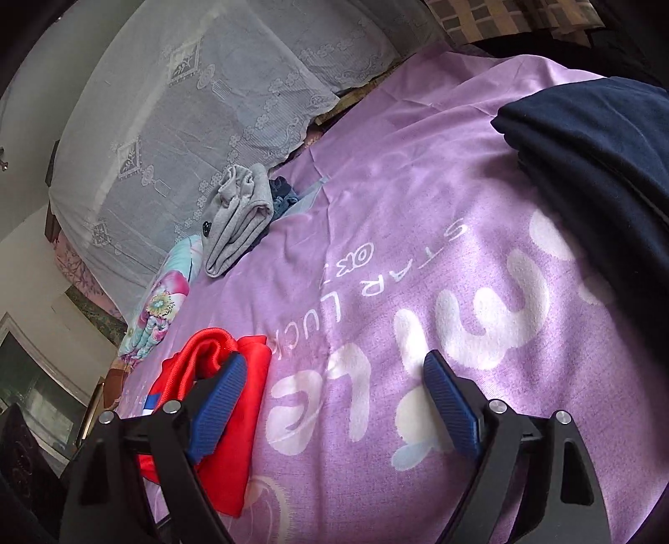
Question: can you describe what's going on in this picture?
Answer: a two-fingered gripper is reaching over a bed covered with a purple printed sheet, and several folded or bundled pieces of fabric are lying on it. a sheer white lace curtain hangs along the far side, and the whole view is tilted.

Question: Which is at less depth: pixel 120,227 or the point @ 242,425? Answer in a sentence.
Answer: Out of pixel 120,227 and the point @ 242,425, closest to the camera is the point @ 242,425.

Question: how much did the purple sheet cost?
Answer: i can't tell its price from a photo.

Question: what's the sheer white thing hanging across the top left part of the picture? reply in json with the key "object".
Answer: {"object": "lace curtain"}

